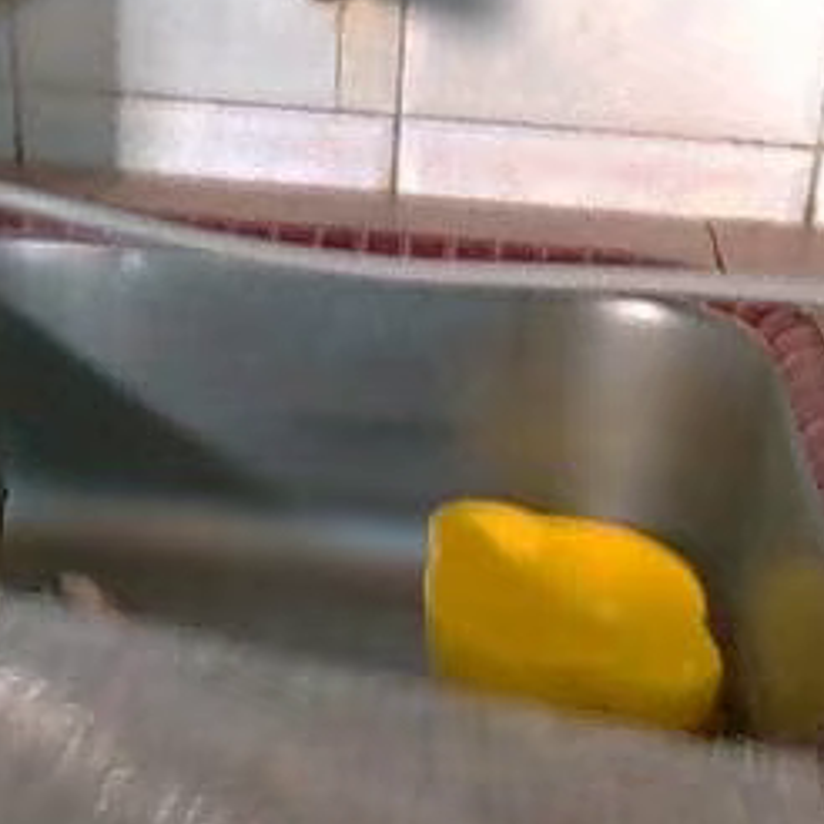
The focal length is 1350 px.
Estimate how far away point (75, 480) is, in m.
0.619
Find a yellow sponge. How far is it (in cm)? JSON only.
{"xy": [574, 614], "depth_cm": 51.7}
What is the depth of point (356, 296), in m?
0.572
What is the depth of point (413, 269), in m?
0.558
